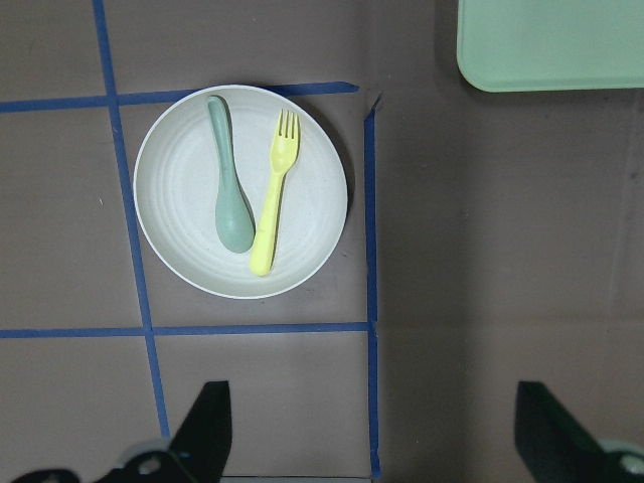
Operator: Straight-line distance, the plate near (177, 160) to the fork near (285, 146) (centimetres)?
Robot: About 10.6cm, straight-line.
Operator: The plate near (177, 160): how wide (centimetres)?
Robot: I'd put it at 20.0cm.
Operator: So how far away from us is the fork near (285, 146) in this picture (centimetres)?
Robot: Close to 43.4cm.
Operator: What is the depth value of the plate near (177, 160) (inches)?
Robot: Approximately 17.7in.
